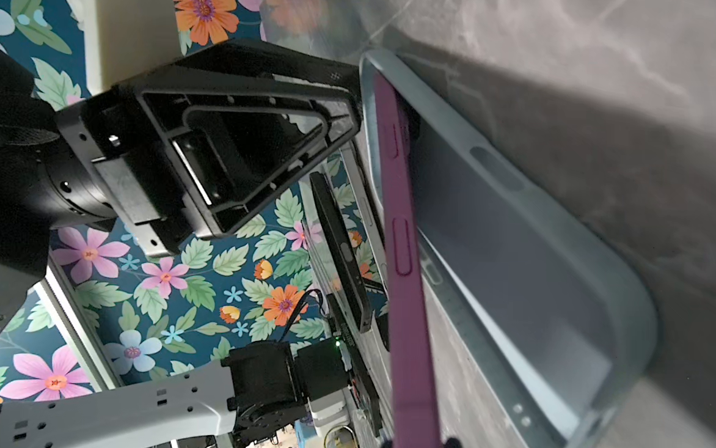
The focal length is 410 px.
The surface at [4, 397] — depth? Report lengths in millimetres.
827 mm.

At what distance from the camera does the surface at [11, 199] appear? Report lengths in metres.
0.221 m.

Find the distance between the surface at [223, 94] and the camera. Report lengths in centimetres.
17.2 cm.

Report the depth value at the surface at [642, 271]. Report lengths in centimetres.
7.9 cm.

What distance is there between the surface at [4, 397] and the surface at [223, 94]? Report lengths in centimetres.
92.8 cm.

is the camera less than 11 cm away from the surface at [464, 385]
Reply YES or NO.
NO.

